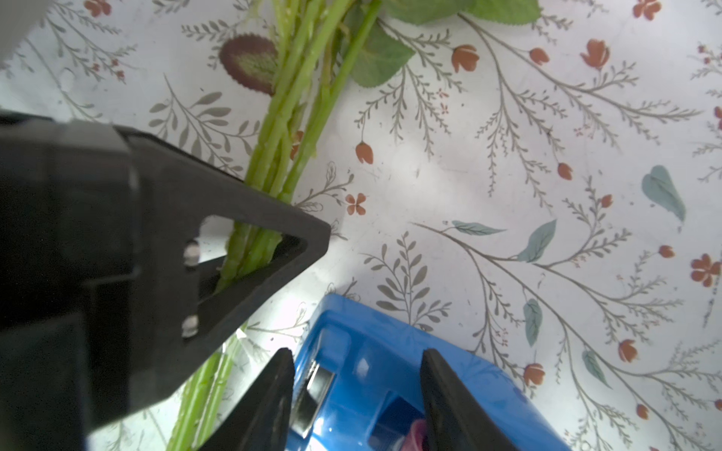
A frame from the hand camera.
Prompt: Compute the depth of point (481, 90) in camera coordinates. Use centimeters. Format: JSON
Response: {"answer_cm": 14.0}

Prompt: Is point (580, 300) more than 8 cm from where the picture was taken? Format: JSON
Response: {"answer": true}

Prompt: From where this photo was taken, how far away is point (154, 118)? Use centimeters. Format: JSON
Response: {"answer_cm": 13.6}

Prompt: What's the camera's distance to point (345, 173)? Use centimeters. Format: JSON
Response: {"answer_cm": 13.7}

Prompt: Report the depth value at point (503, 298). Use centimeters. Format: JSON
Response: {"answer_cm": 13.7}

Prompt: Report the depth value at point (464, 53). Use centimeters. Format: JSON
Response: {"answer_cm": 14.0}

